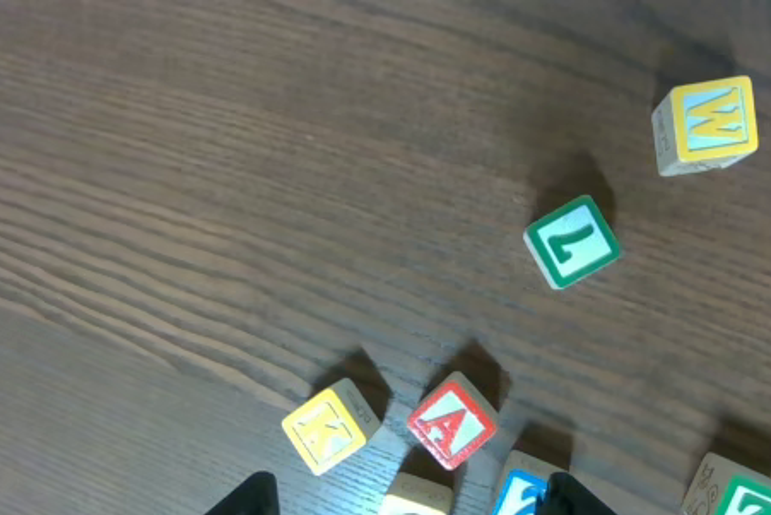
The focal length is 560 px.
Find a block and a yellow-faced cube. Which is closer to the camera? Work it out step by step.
Block: pixel (705, 117), depth ≈ 21.8 cm
Yellow-faced cube: pixel (334, 425), depth ≈ 24.9 cm
Depths: 21.8 < 24.9
Closer: block
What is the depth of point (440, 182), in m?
0.267
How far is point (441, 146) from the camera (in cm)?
26.6
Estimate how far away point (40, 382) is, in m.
0.309
